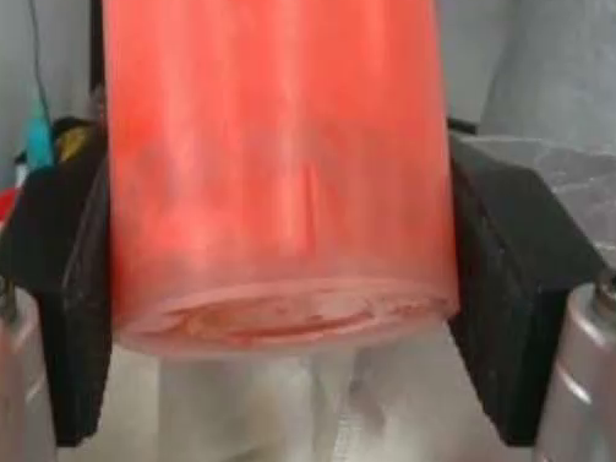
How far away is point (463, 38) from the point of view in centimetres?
253.6

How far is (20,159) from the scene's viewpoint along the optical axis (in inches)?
39.88

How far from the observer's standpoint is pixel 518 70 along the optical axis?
2.364 feet

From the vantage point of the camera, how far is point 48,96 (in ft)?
3.536

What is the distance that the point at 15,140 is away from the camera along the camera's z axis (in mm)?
999

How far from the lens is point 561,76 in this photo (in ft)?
2.153

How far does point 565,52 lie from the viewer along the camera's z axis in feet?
2.136
